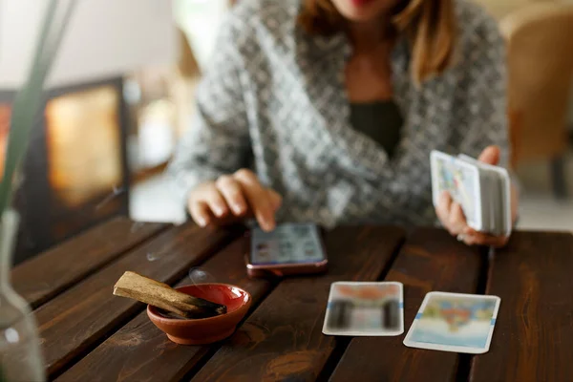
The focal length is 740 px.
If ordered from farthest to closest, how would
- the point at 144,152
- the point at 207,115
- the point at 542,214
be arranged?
1. the point at 144,152
2. the point at 542,214
3. the point at 207,115

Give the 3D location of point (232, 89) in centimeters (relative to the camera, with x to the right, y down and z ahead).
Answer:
(-11, -21, 151)

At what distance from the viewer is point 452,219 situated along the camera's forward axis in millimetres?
1107

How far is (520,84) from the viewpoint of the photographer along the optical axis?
314 centimetres

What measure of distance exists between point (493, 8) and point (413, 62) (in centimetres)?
216

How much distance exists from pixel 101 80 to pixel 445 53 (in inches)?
64.9

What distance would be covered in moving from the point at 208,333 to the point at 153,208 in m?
2.74

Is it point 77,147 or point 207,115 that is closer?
point 207,115

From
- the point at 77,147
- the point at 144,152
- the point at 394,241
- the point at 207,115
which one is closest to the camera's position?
the point at 394,241

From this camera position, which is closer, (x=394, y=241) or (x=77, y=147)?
(x=394, y=241)

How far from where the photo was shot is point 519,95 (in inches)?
124

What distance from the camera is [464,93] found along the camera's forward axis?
1525mm

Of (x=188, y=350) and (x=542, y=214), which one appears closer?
(x=188, y=350)

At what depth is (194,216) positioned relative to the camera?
1.24m

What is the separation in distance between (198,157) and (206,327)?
71cm

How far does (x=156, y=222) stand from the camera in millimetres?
1268

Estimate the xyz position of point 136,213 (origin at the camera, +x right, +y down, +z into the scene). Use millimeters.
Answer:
(-691, 103, 3400)

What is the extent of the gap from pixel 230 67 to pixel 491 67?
1.74 ft

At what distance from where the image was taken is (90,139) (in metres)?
2.75

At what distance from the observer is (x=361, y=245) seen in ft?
3.69

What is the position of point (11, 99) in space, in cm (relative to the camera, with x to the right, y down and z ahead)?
(-84, -28, 227)

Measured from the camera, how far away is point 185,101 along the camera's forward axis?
10.8ft

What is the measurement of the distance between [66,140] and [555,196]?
2.21m
